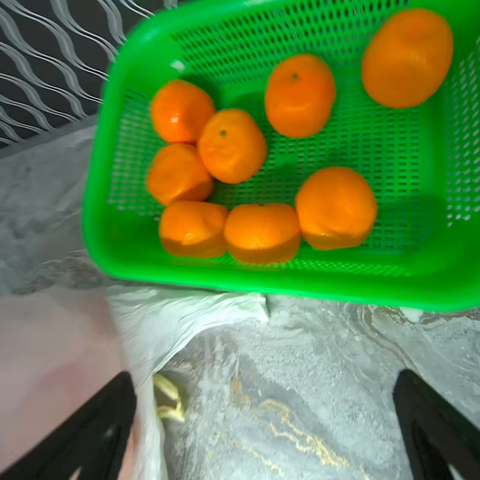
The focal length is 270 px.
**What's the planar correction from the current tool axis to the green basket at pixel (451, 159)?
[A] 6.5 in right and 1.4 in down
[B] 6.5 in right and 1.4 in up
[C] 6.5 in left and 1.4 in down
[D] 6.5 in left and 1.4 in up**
B

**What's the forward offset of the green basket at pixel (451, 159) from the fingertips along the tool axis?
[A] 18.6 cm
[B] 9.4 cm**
A

